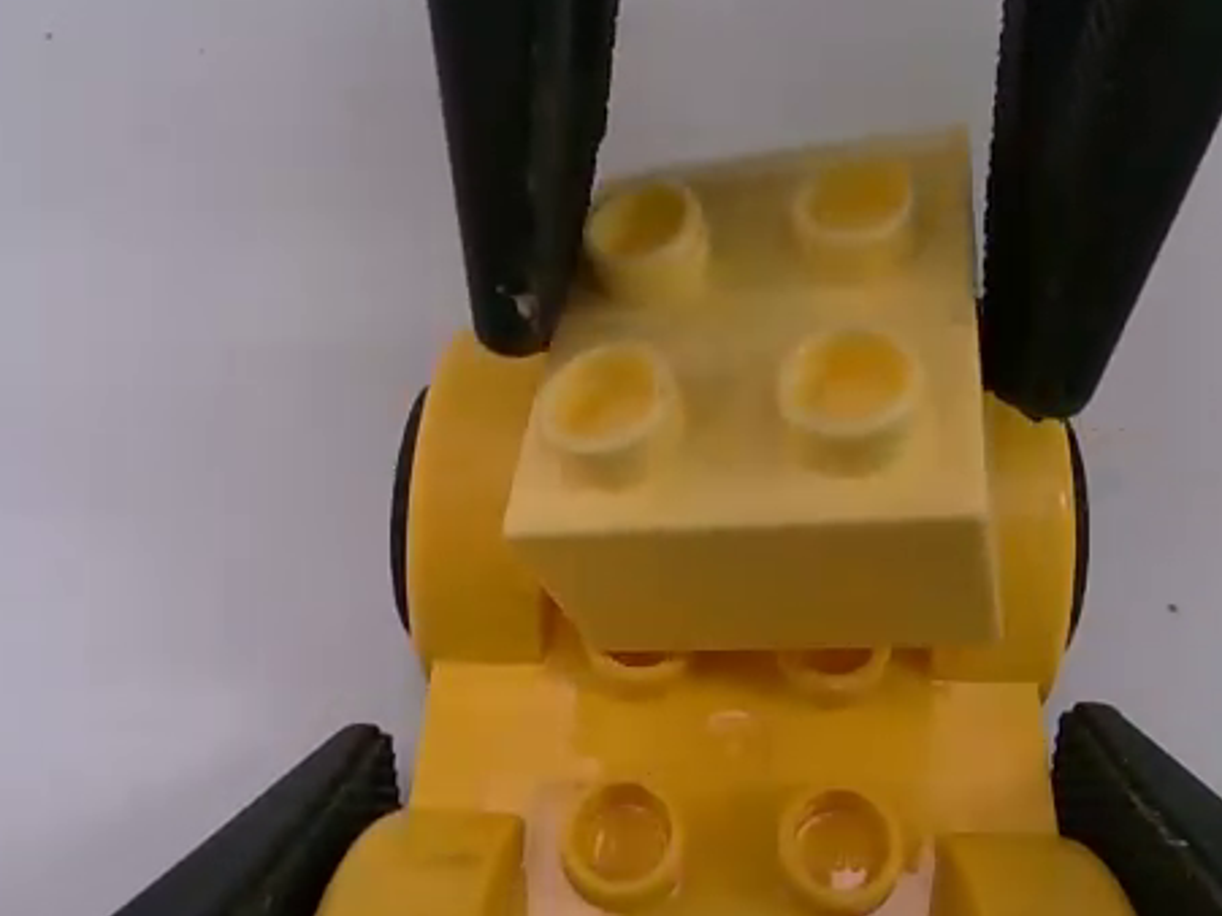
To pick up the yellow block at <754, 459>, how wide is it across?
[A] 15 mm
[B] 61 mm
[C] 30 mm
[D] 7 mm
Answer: [C] 30 mm
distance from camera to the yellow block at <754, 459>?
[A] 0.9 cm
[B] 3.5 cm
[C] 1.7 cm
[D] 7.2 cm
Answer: [D] 7.2 cm
